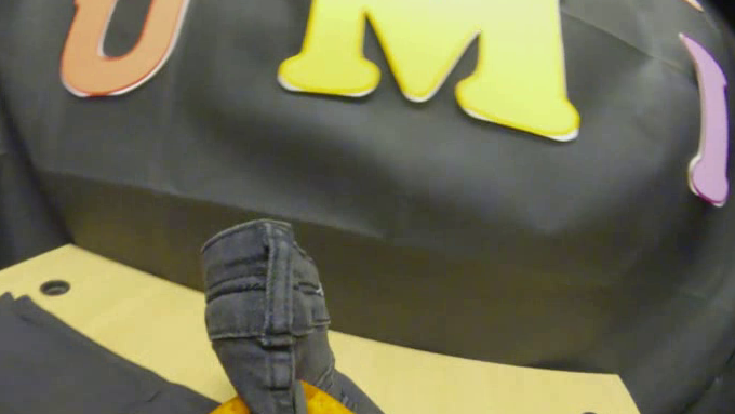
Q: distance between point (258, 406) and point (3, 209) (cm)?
73.5 cm
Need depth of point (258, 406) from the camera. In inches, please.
3.4 in
